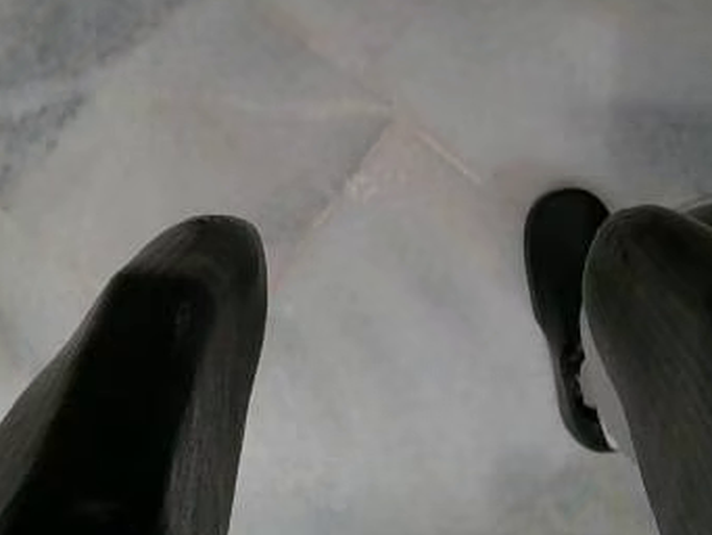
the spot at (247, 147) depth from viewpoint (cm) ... 66.7
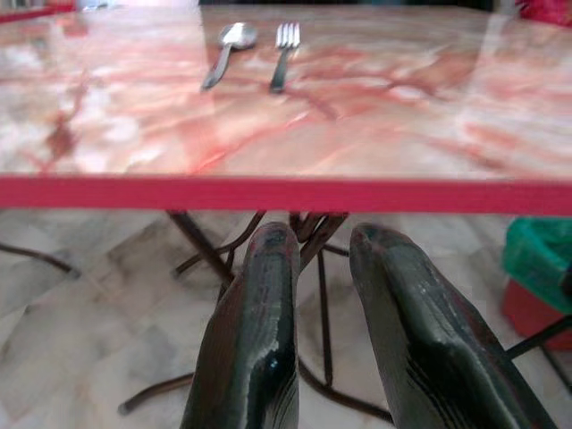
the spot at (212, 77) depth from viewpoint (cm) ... 29.9
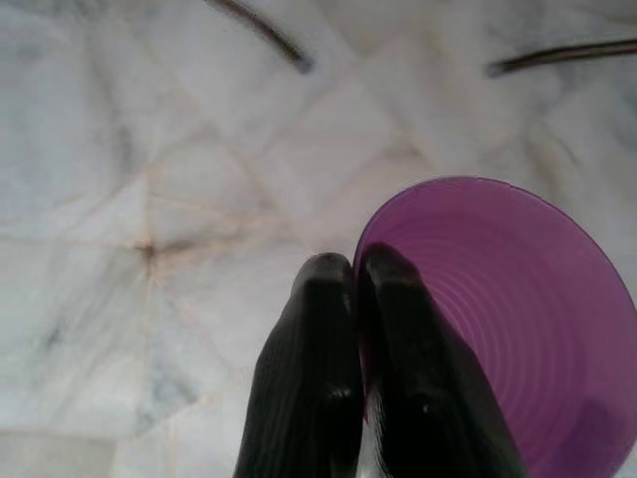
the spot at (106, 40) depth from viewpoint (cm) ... 82.8
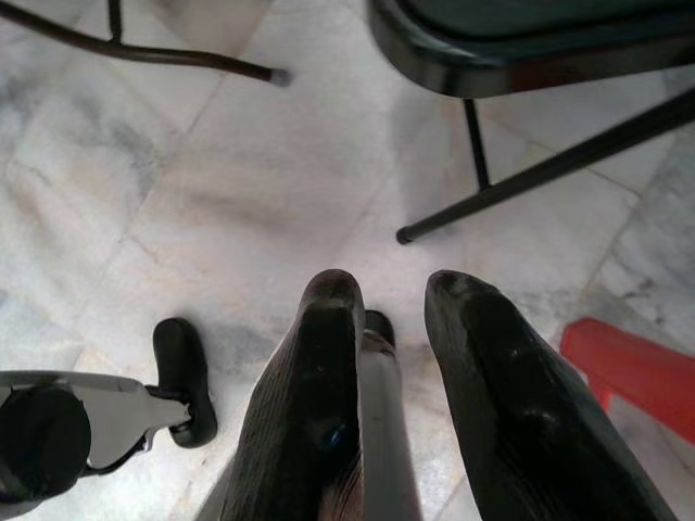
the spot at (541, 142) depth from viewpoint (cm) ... 64.8
